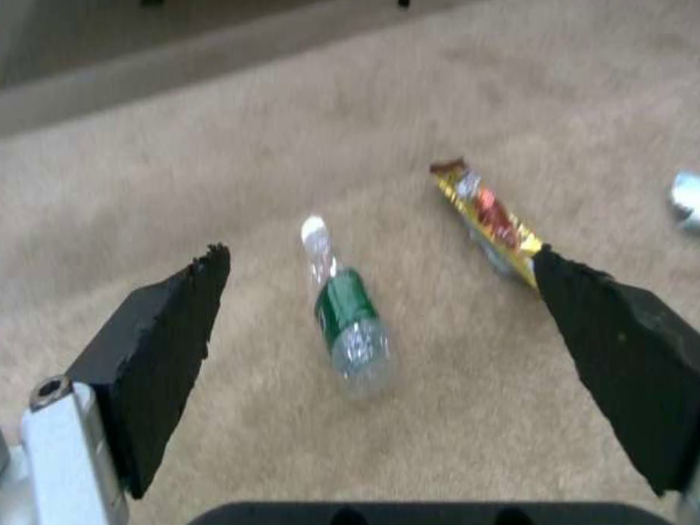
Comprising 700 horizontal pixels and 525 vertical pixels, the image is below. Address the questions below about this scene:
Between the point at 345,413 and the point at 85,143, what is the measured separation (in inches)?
23.60

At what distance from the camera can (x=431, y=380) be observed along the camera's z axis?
0.387 m

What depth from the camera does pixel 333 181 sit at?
551 millimetres

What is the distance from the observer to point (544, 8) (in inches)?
29.29

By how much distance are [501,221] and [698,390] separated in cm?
41.8

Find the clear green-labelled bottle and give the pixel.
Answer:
[345, 322]

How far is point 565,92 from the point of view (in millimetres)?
611

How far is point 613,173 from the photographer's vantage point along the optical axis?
0.513 meters

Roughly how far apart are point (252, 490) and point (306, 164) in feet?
1.177

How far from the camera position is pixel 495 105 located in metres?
0.611

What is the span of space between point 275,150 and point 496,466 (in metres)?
0.457

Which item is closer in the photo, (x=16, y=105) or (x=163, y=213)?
(x=163, y=213)

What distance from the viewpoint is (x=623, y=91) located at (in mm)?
595

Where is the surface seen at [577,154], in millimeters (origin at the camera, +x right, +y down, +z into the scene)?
(332, -118, 536)

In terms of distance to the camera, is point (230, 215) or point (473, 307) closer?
point (473, 307)

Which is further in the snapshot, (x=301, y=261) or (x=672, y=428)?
(x=301, y=261)

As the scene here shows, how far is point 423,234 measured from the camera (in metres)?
0.487

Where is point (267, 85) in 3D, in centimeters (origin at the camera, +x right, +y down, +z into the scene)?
(-15.4, -24.8, 69.5)
